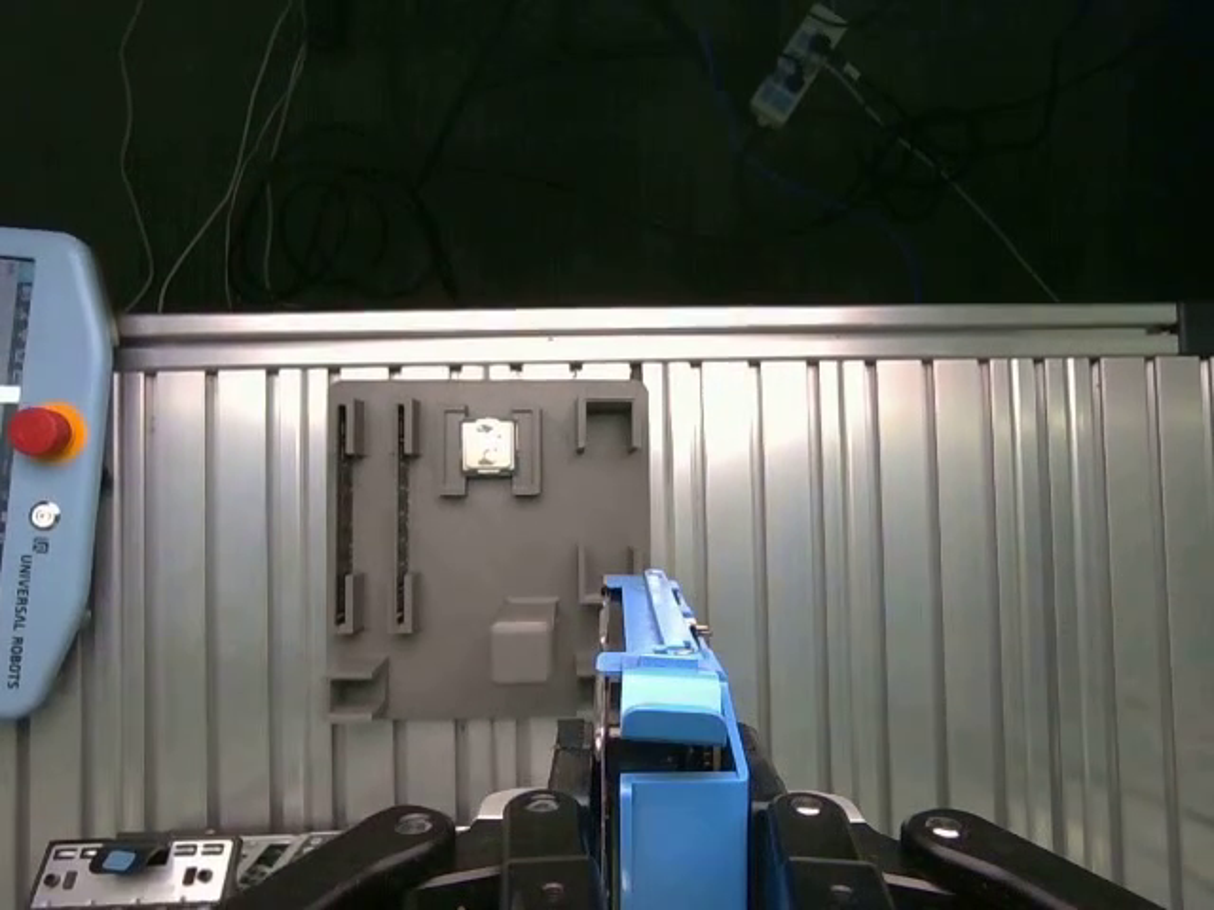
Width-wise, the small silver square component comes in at 3.3 cm.
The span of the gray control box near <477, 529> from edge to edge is 19.8 cm.
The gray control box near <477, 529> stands 14.8 cm high.
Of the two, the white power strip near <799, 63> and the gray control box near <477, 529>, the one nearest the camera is the gray control box.
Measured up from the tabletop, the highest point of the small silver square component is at 2.2 cm.
